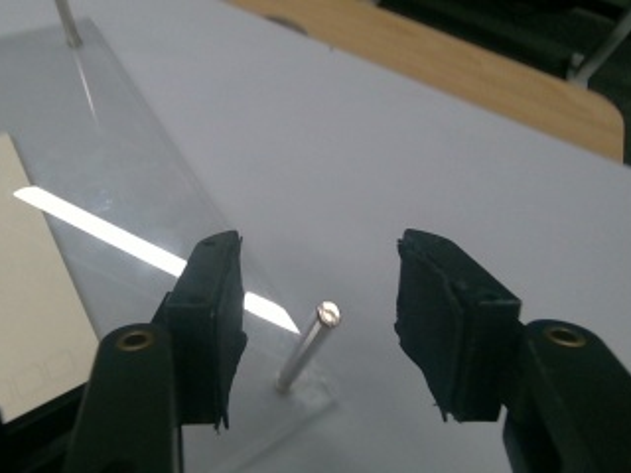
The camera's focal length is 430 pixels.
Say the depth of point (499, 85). 328 mm
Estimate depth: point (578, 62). 1582 mm
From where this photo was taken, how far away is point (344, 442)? 157 mm
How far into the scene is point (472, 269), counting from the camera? 83 mm
